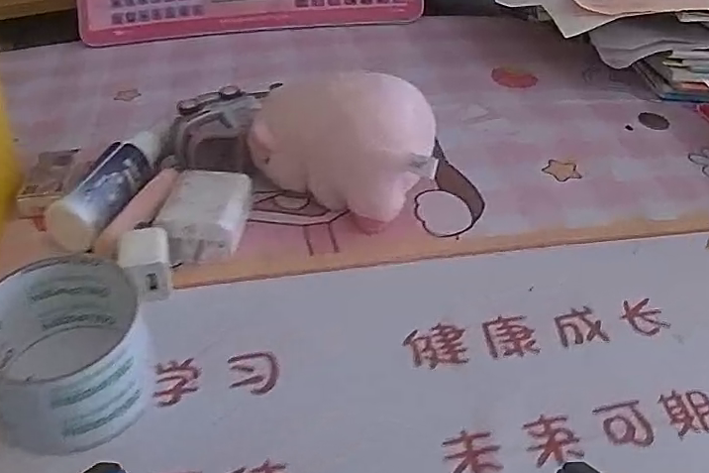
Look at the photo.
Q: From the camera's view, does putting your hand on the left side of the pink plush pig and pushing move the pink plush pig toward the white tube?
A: no
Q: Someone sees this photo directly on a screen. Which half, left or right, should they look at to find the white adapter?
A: left
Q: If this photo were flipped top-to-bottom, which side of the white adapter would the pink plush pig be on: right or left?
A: right
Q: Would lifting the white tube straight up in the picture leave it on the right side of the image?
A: no
